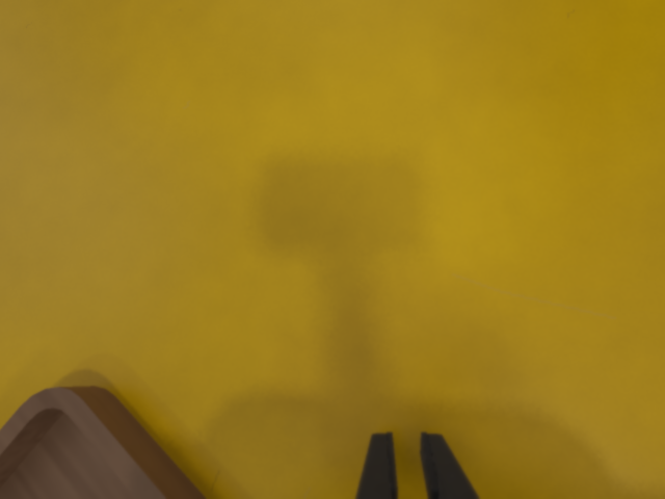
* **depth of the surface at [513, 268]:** 11 cm
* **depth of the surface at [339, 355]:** 11 cm
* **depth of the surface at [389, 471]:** 9 cm
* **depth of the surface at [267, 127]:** 14 cm
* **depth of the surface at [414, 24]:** 14 cm
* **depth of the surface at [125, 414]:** 12 cm
